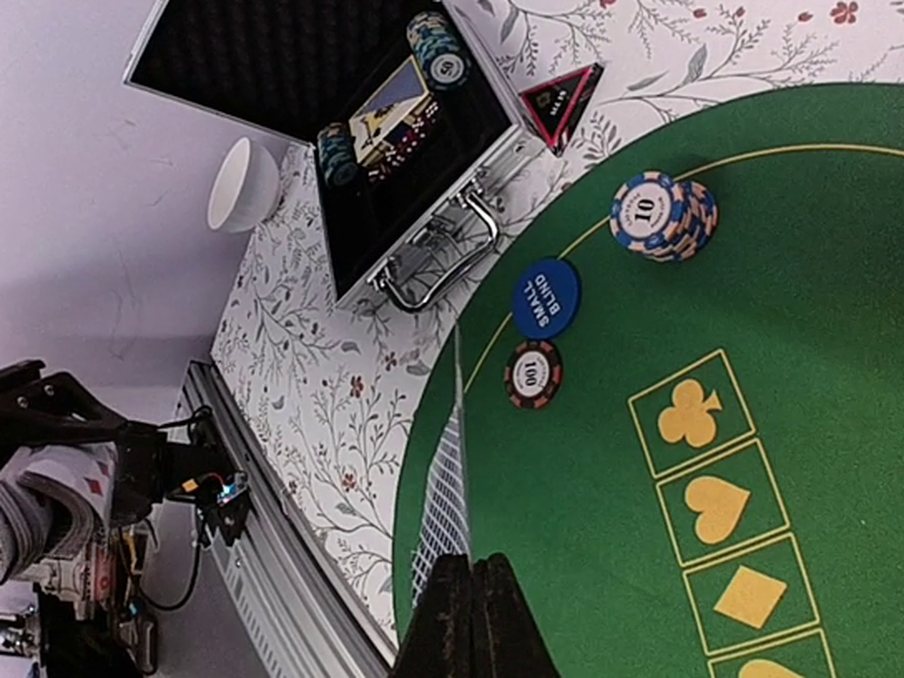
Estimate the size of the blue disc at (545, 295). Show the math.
Physical size ≈ 4.9 cm
Endpoints: (542, 340), (549, 257)
Size in pixels = √((549 − 542)² + (340 − 257)²) = 83 px
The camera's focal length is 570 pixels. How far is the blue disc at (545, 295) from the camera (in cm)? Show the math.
Distance from the camera = focal length × physical size / size in pixels = 570 × 4.9 / 83 = 33.7 cm
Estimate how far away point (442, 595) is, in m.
0.08
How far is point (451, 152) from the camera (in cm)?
41.8
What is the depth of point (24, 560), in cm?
16.4
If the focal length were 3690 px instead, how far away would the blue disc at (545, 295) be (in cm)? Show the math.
Distance from the camera = focal length × physical size / size in pixels = 3690 × 4.9 / 83 = 217.8 cm
